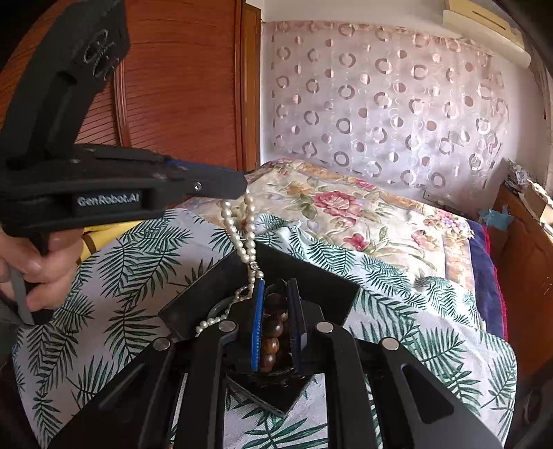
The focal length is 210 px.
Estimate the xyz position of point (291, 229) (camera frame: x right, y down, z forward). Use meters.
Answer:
(0.050, -0.012, 0.683)

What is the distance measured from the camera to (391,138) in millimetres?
1493

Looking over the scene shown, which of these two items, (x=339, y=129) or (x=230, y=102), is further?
(x=339, y=129)

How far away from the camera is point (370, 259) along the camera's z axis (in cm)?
66.1

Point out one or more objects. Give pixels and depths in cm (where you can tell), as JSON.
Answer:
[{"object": "black tray", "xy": [297, 273]}, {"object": "necklace", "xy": [252, 235]}, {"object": "palm-leaf cloth", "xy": [114, 283], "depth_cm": 23.6}, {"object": "dark brown wooden bead bracelet", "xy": [273, 332]}]

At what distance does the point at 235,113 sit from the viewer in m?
1.09

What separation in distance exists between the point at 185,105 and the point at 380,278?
107.0 centimetres

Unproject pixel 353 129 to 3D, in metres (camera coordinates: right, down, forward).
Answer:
(0.685, -0.917, 1.635)

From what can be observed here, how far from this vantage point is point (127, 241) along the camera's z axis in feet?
1.03

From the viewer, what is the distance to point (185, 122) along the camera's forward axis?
2.791 feet

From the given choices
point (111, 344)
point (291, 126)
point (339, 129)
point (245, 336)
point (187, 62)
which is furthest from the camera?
point (291, 126)

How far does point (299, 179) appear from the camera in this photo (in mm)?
1184

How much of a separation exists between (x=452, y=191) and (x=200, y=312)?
2.06 metres

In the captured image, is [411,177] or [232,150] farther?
[411,177]

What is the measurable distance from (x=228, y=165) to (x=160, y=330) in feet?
3.82

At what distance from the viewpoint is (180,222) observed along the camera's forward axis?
1.187 ft

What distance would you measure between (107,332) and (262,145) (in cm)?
229.9

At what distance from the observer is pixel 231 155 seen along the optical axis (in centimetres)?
121.6
